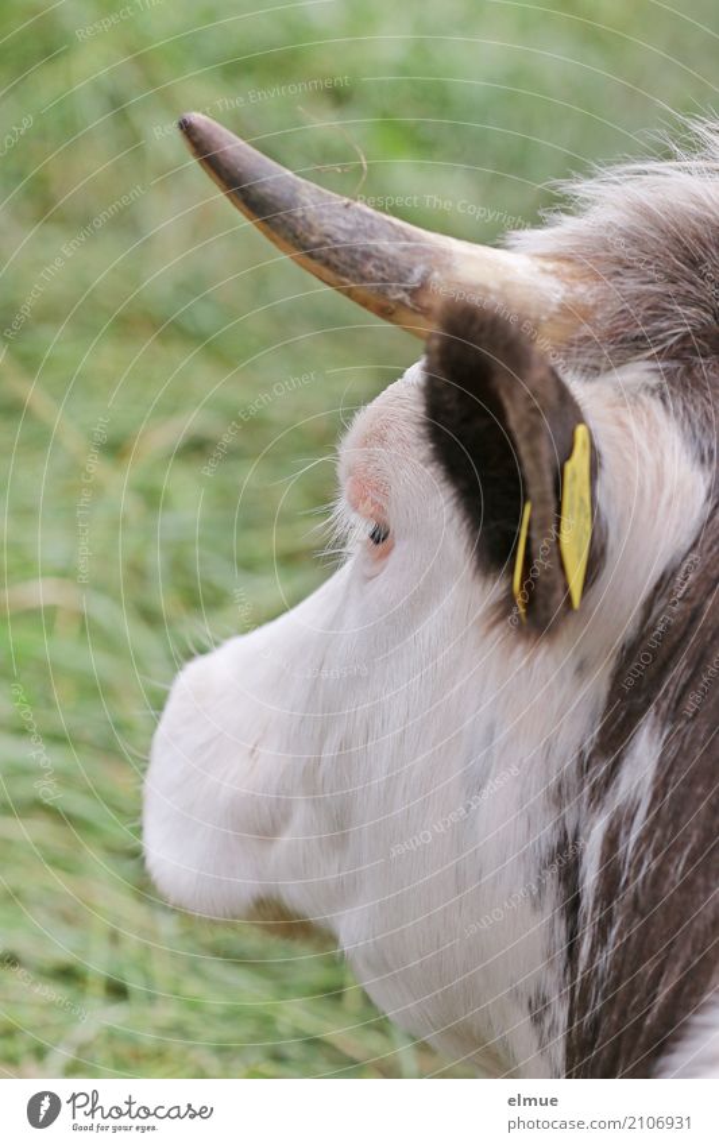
The actual distance between the yellow ear tag seen at (576,514) and point (672,844) is close to 15.1 cm.
The camera is separated from the yellow ear tag seen at (576,514) by 83.0 cm.
The z-distance from the camera to point (669,641) is 89.3 cm.
The camera is separated from point (499,498) by 84.5 cm.
In camera coordinates, point (672,844) has a depth of 88.7 cm.
Straight-line distance, point (680,413) to point (499,498): 9.0 cm.
Seen from the camera, point (680,413) lies at a depth of 88.0 cm.
